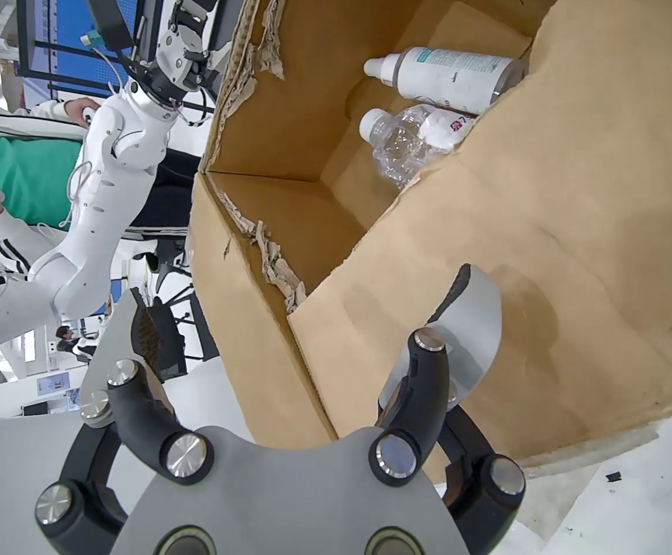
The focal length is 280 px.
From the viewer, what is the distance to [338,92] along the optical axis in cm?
28.2

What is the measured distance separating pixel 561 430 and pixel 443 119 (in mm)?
212

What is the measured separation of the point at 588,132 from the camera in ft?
0.271

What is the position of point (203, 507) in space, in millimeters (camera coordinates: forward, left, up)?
(51, 25, -44)

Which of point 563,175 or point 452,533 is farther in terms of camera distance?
point 563,175

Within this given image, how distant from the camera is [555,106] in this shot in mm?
87

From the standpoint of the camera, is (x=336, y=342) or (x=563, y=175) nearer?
(x=563, y=175)

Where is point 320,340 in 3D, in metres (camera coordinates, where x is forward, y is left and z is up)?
(0.185, 0.012, -0.042)

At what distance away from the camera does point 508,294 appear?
10.7cm

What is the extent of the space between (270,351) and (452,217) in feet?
0.533

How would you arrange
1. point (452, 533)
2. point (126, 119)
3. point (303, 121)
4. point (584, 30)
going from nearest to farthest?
point (452, 533) < point (584, 30) < point (303, 121) < point (126, 119)

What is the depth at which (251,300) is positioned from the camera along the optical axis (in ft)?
0.740

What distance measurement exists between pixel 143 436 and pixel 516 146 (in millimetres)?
140

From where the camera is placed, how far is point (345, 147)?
340 millimetres

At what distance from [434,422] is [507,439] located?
0.068 meters

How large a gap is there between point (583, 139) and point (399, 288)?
87 mm

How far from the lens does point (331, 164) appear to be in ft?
1.177

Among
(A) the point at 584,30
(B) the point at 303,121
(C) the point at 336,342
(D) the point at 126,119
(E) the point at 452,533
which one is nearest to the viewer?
(E) the point at 452,533

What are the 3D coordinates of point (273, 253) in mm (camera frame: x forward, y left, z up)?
(227, 54, 18)

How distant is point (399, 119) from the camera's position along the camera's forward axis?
9.29 inches

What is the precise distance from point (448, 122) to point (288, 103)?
0.482 ft

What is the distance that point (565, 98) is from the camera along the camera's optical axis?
8.5 centimetres

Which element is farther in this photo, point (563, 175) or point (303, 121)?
point (303, 121)
